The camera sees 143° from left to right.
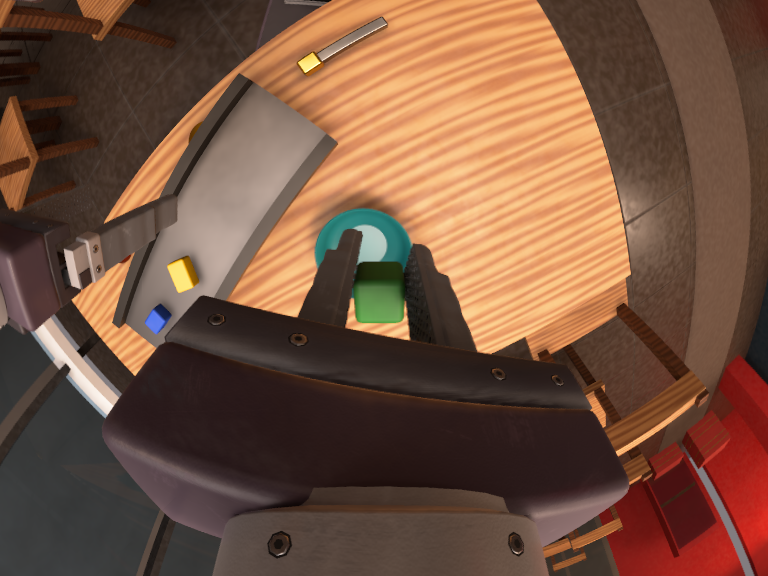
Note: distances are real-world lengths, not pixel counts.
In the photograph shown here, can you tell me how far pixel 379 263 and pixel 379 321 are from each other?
0.034 meters

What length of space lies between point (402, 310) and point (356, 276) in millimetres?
31

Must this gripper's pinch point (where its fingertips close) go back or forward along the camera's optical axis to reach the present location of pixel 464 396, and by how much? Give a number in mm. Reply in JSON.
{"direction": "back", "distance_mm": 120}

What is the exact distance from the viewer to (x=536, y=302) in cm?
55.2

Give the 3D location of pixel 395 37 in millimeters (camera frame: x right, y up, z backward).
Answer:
(17, 362, -343)

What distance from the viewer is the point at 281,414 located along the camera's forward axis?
1.91 inches

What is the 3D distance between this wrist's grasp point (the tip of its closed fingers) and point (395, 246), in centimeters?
30.4

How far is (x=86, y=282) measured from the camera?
0.118 m

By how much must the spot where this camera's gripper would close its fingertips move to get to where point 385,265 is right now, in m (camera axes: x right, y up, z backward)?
(0.001, -0.007, 0.006)

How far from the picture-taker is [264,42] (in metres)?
0.725

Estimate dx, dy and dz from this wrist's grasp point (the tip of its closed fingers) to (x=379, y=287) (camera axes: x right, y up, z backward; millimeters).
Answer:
(-2, -20, 23)

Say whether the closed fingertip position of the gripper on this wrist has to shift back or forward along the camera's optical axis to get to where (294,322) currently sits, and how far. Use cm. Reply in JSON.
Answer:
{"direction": "back", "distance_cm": 11.2}

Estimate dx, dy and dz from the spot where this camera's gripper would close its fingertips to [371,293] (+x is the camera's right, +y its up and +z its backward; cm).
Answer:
(-0.6, -2.3, 2.1)

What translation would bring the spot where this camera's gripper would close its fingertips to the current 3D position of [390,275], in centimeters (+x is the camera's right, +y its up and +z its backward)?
(0.4, -1.3, 1.8)

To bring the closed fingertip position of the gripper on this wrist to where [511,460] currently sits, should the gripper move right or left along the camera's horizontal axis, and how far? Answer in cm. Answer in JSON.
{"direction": "right", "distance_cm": 2.5}

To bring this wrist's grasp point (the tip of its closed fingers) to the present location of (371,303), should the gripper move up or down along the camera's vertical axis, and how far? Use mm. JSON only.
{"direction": "down", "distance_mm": 28}

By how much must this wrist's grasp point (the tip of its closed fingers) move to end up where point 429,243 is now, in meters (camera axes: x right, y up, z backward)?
(0.075, 0.053, -0.313)

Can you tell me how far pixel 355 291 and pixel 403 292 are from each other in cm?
2.6

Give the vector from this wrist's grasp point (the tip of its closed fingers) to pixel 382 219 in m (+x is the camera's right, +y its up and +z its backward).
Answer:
(-0.002, 0.084, -0.276)

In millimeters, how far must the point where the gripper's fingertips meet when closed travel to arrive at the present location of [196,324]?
133
